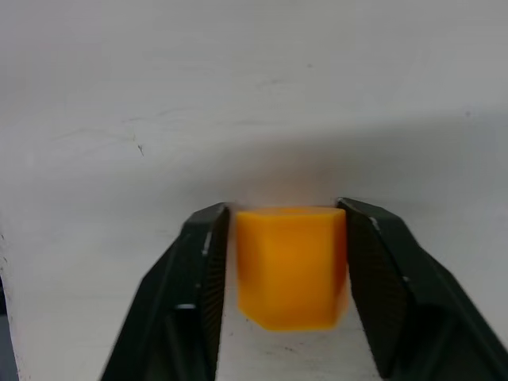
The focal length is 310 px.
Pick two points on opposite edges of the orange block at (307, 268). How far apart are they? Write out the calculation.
True size ≈ 3.2 cm
Opposite edges: (236, 270), (347, 267)
Size in the image = √((347 − 236)² + (270 − 267)²) = 111 px
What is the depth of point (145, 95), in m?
0.097
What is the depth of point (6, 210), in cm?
9.6
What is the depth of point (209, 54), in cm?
9.6
